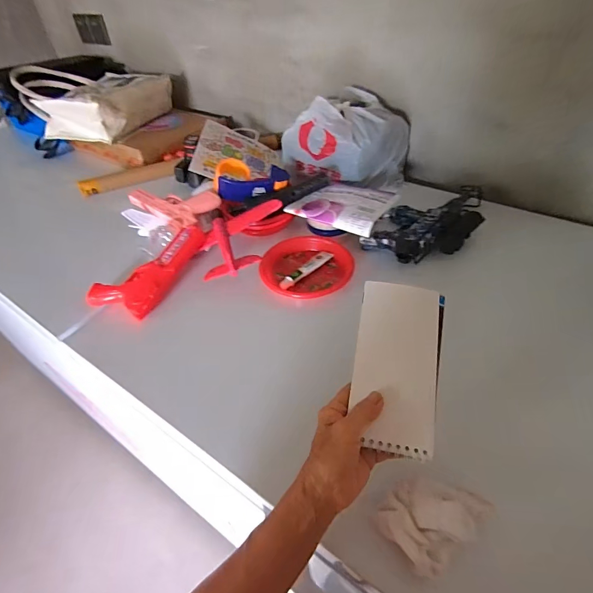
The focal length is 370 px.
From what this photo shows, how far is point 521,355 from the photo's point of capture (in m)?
0.532

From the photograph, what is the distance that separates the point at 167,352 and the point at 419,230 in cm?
48.5

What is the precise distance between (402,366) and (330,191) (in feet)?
1.485

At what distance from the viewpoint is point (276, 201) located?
2.241ft

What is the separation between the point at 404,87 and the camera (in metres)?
0.814

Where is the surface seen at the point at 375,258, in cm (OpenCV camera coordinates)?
(14.9, -7.2, 68.9)

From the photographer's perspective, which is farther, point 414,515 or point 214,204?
point 214,204

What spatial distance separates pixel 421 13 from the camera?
28.58 inches

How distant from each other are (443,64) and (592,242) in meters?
0.458

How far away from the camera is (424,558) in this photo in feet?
1.090

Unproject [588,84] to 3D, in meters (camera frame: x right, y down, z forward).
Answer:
(0.505, -0.366, 0.632)

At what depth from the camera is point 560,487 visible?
1.536ft

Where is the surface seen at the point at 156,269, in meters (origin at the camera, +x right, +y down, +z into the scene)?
(-0.233, -0.045, 0.609)

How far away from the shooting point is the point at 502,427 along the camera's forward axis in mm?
545

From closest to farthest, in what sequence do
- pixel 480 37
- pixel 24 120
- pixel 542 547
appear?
pixel 542 547 → pixel 480 37 → pixel 24 120

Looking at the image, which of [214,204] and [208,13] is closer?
[214,204]

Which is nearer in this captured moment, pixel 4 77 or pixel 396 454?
pixel 396 454

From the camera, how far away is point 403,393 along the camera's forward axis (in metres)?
0.367

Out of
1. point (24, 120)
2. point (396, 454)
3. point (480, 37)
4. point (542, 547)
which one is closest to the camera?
point (396, 454)

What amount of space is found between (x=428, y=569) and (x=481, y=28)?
0.877m

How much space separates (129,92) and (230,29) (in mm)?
330

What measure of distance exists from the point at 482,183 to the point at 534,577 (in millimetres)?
721

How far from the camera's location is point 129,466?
1591mm
